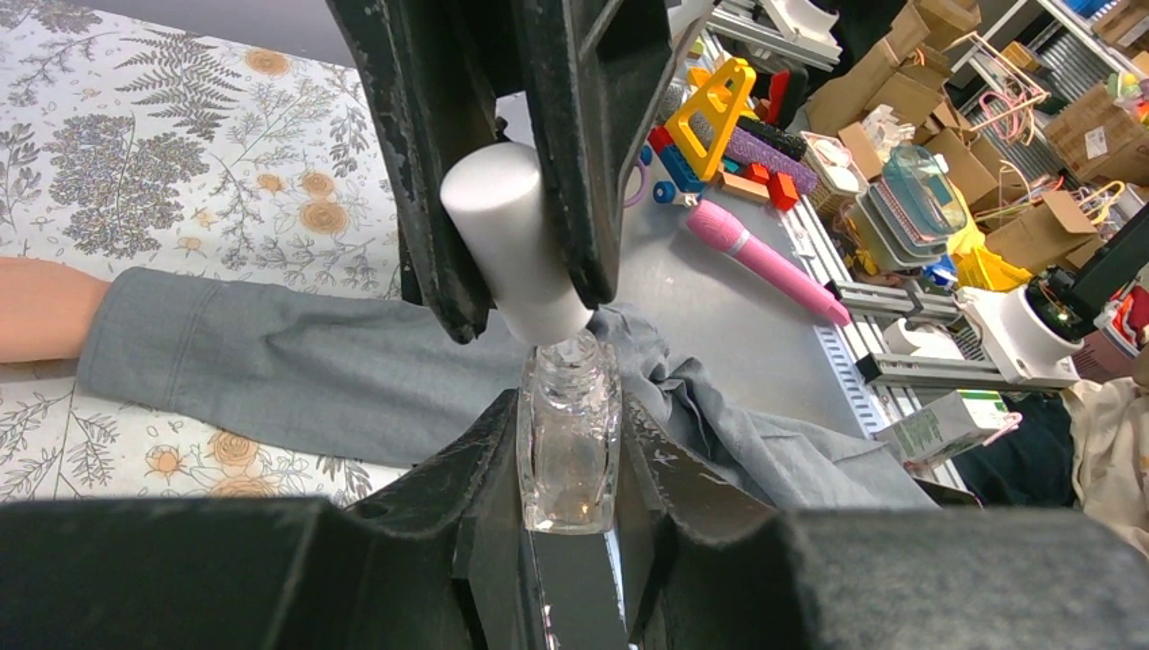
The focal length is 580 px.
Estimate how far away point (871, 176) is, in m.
2.608
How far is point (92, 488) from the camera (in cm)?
33.7
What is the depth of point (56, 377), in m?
0.361
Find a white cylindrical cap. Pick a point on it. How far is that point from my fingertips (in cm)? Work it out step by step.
Where the fingertips would meet: at (568, 404), depth ~ 14.9 cm
White cylindrical cap: at (492, 183), depth ~ 8.1 cm
Ahead = object depth - fingertip depth = 8.1 - 14.9 = -6.8 cm
Right of the fingertips ~ -1.0 cm
Down from the fingertips ~ -3.9 cm
Straight-line distance = sqrt(ahead**2 + right**2 + down**2) = sqrt((-6.8)**2 + (-1.0)**2 + (-3.9)**2) = 7.9 cm
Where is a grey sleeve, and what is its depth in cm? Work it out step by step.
Pixel: (336, 375)
Edge pixels: (287, 447), (312, 296)
Span in the image = sqrt((312 - 287)**2 + (447 - 296)**2) = 153 px
Actual span ~ 10.4 cm
Depth = focal length * actual span / span in the image = 580 * 10.4 / 153 = 39.4 cm
